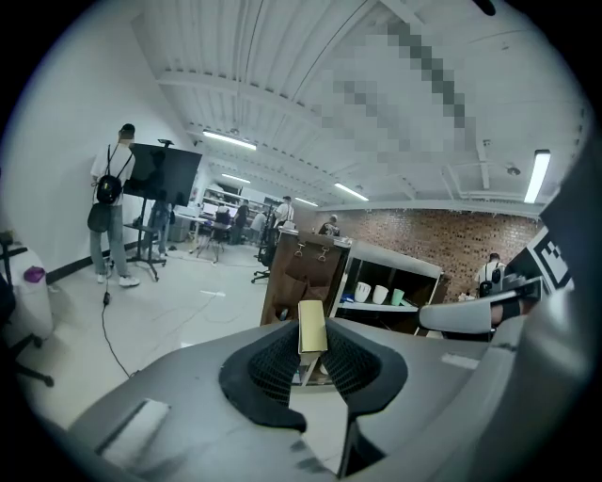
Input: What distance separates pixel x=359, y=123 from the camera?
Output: approximately 167.0 centimeters
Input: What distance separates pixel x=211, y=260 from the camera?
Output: approximately 250.8 centimeters
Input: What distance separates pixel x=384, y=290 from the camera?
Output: approximately 71.2 centimeters
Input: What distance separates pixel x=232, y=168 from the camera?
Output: approximately 417.1 centimeters
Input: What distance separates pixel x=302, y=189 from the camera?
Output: approximately 468.3 centimeters
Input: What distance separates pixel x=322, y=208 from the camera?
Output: approximately 517.2 centimeters
